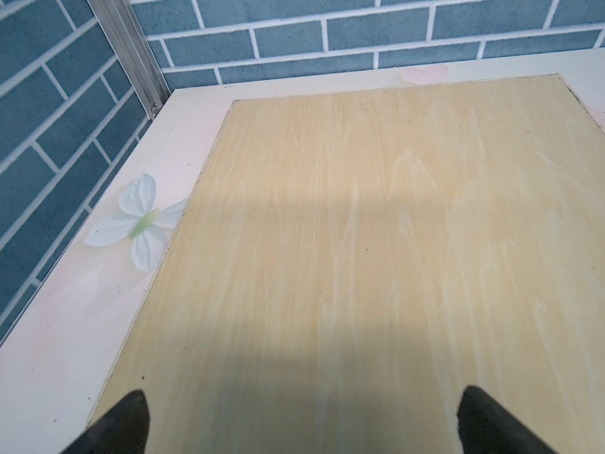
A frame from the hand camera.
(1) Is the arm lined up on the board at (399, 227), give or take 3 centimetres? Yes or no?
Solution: No
